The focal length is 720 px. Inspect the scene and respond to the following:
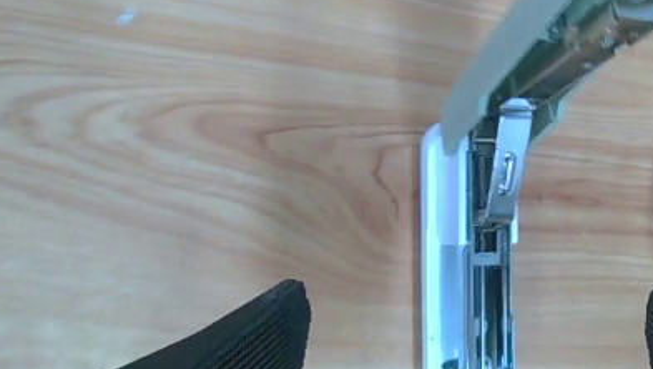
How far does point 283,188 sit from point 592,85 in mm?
124

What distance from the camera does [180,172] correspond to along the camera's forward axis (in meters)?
0.25

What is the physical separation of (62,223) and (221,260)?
50 mm

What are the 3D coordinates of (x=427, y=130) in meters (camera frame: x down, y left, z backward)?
(-0.020, -0.037, -0.259)

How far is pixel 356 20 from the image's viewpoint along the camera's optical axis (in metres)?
0.26

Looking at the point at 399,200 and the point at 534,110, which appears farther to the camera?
the point at 399,200

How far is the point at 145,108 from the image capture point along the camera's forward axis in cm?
25.2

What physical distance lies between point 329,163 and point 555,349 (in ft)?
0.36

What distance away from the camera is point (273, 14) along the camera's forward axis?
25.7 centimetres

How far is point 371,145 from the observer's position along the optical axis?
0.26 meters

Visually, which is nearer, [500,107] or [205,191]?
[500,107]

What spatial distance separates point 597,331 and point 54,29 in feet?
0.71

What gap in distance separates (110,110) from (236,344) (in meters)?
0.16

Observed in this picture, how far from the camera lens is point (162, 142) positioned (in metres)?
0.25

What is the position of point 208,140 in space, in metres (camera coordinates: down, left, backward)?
(-0.014, 0.038, -0.253)

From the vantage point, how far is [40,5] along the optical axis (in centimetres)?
25.0

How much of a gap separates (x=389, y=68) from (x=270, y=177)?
57 mm

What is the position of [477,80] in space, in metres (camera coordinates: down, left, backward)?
(-0.030, -0.044, -0.205)

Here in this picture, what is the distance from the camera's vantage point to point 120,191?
25.0cm

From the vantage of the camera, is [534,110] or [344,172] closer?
[534,110]

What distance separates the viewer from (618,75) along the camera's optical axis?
0.27m
